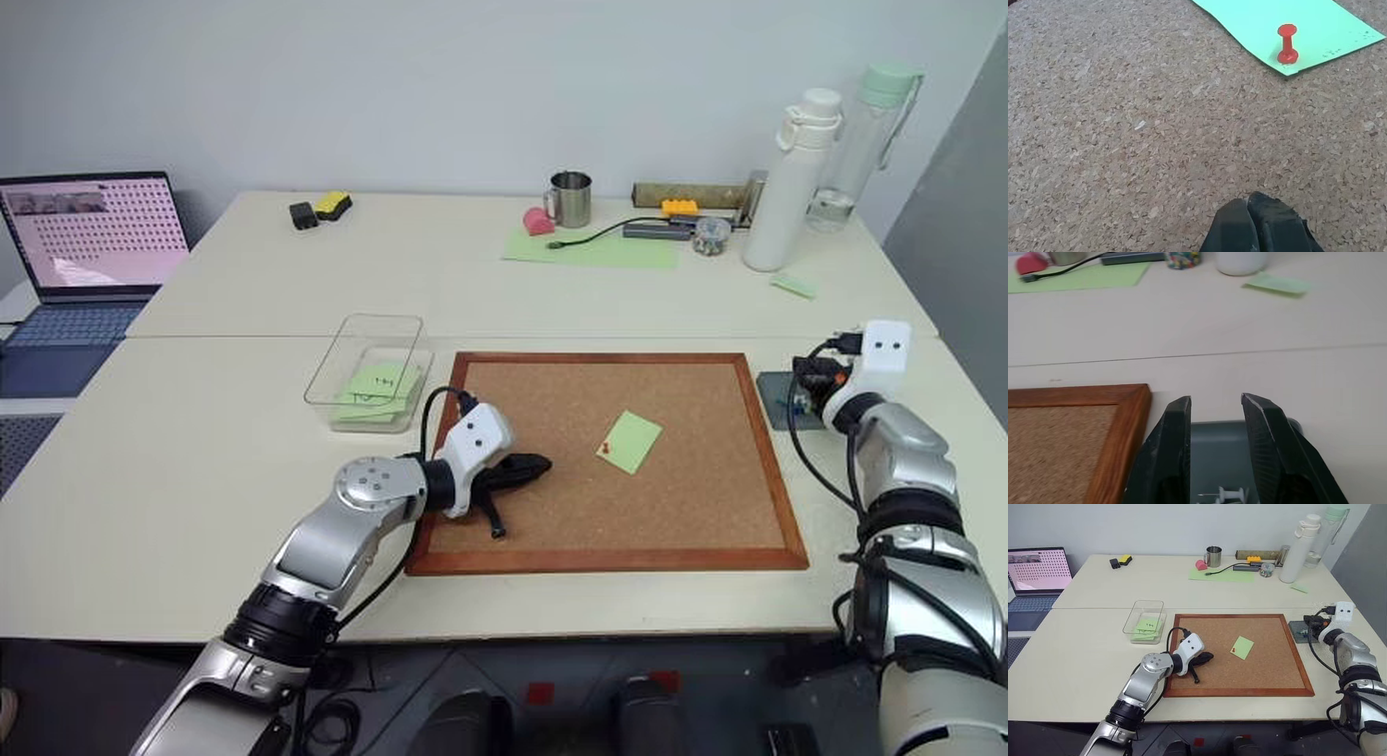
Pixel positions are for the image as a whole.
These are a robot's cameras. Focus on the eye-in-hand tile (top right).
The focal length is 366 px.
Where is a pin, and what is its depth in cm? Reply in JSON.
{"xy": [1286, 43], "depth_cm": 13.1}
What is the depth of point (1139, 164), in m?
0.118
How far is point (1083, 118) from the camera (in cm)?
13.2
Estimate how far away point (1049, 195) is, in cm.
11.4
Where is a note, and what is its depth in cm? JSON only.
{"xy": [1312, 5], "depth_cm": 16.0}
